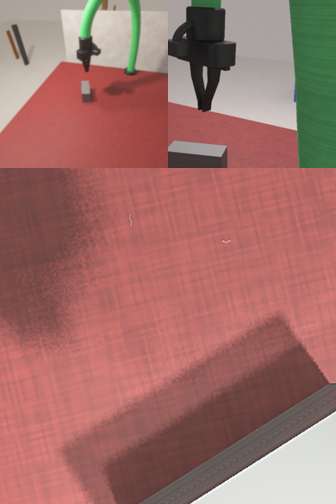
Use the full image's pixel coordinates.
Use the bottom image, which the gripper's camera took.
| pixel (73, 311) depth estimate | 26.6 cm. |
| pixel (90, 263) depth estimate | 26.7 cm. |
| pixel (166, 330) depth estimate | 26.4 cm. |
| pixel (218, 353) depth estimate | 26.2 cm. |
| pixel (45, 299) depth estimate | 26.7 cm. |
